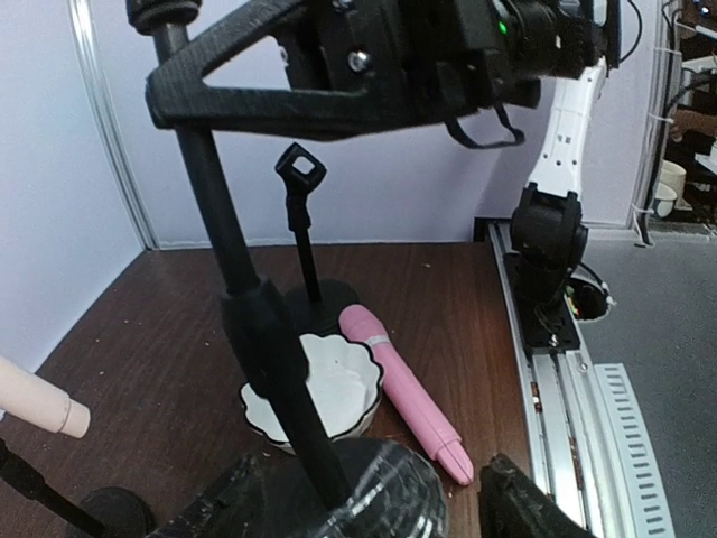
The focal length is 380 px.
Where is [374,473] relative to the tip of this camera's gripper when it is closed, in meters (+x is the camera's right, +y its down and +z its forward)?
(0.002, 0.047, 0.084)

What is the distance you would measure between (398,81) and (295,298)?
417 mm

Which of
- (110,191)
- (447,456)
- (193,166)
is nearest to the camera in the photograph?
(193,166)

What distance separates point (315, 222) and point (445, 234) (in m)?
0.24

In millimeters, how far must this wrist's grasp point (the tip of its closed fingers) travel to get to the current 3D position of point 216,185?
93

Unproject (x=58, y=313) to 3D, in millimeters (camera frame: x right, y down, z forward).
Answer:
(-562, 61, 527)

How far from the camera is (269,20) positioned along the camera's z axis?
9.2cm

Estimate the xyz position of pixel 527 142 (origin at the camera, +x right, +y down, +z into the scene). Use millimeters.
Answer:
(261, -225, 557)

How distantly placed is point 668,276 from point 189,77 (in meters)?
0.64

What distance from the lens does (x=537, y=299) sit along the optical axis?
435mm

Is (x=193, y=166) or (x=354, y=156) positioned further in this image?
(x=354, y=156)

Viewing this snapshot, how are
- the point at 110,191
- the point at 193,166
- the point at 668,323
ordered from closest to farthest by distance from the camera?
the point at 193,166
the point at 668,323
the point at 110,191

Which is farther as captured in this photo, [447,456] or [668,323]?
[668,323]

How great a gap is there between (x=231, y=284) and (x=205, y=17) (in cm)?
62.2

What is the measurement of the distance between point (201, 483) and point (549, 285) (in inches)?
17.17

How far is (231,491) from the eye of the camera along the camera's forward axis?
0.236 feet

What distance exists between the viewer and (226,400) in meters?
0.39

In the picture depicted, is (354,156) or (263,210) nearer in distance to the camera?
(354,156)

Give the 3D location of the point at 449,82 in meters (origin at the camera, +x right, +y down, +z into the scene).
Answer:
(0.025, -0.060, 0.103)

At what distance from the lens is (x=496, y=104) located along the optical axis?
10.4 centimetres

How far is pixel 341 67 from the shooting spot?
10.9 centimetres

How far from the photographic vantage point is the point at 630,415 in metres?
0.30

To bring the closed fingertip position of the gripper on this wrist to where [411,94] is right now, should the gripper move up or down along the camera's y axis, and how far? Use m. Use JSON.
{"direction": "up", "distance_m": 0.111}

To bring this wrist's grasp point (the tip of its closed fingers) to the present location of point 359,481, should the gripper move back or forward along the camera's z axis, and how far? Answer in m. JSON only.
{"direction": "forward", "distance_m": 0.079}

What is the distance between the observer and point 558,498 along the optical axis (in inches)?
10.18

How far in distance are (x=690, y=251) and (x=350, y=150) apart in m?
0.64

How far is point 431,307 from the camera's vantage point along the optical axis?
0.48 meters
